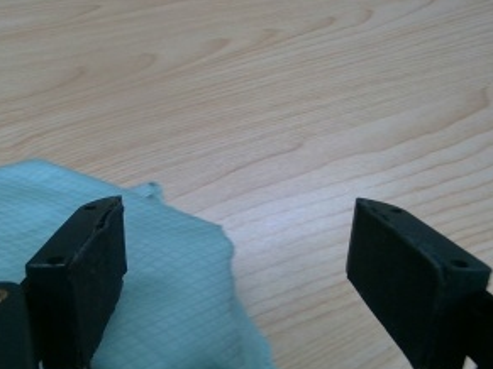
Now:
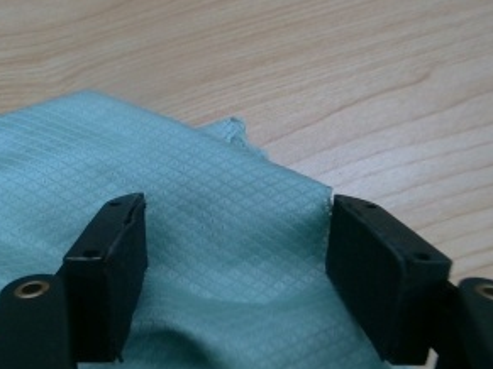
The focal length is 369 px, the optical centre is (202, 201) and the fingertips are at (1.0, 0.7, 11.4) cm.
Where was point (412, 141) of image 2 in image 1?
[287, 194]
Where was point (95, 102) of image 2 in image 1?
[42, 168]
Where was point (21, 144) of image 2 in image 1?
out of view
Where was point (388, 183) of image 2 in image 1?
[268, 227]
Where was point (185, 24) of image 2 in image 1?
[118, 101]
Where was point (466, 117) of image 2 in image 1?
[328, 176]
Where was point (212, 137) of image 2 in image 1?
[135, 194]
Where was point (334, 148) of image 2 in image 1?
[229, 200]
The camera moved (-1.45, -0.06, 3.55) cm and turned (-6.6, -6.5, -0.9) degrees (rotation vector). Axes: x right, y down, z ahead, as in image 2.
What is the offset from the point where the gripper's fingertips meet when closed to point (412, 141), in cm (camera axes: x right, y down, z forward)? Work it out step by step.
Same point in image 1: (287, 194)
Lens distortion: small
With the camera's turn undone = (287, 194) rotated by (6.6, 6.5, 0.9) degrees = (334, 152)
Parallax in x = 334 − 412 = -78 px
Pixels from centre = 334 − 202 = 132 px
Depth = (focal length × move right − pixels from centre × move ahead) / parallax = (369 × (-1.45) − 132 × 3.55) / (-78) = (-535.05 − 468.6) / (-78) = -1003.65 / (-78) = 12.9 cm
Right of the camera = (x − centre x) × depth / focal length = (412 − 202) × 12.9 / 369 = 7.3 cm
Down from the camera = (y − centre y) × depth / focal length = (141 − 201) × 12.9 / 369 = -2.1 cm
From the fingertips = (right, down, depth) − fingertips = (7.3, -2.1, 12.9) − (1.0, 0.7, 11.4) = (6.3, -2.8, 1.5) cm
Would closing now pinch that exact spot? no
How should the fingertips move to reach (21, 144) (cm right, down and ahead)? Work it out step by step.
Same point in image 1: out of view, so can't triangulate
Depth ≈ 11.1 cm
Right of the camera = (x − centre x) × depth / focal length = (21 − 202) × 11.1 / 369 = -5.4 cm
Down from the camera = (y − centre y) × depth / focal length = (144 − 201) × 11.1 / 369 = -1.7 cm
From the fingertips = (right, down, depth) − fingertips = (-5.4, -1.7, 11.1) − (1.0, 0.7, 11.4) = (-6.4, -2.4, -0.3) cm
Would closing now pinch that exact spot? no
